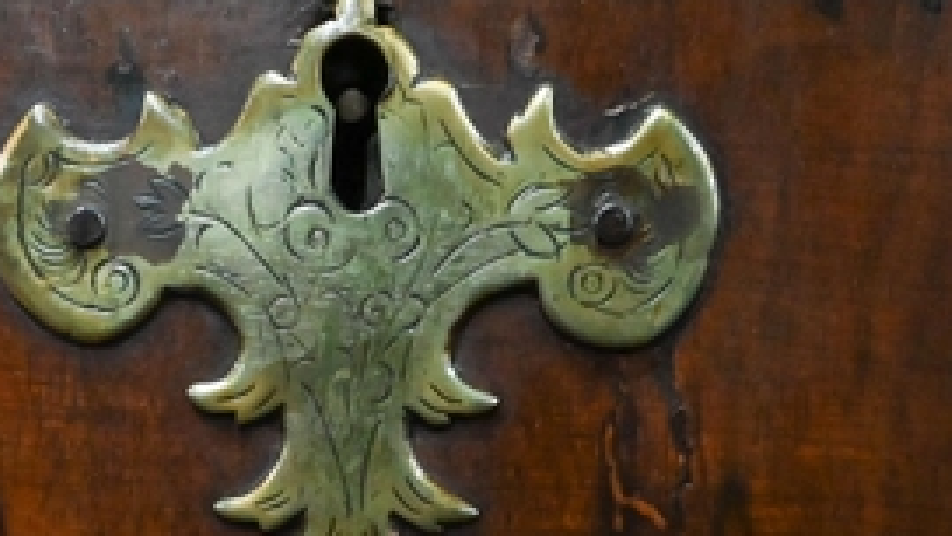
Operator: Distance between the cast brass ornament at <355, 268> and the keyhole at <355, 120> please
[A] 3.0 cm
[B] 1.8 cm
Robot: B
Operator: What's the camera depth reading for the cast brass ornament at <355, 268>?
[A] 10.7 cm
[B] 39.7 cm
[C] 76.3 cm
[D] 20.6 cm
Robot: B
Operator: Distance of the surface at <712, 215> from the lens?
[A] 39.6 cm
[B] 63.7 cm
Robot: A
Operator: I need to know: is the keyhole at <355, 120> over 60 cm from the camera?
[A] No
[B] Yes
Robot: A
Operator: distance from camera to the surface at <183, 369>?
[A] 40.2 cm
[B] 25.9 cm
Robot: A
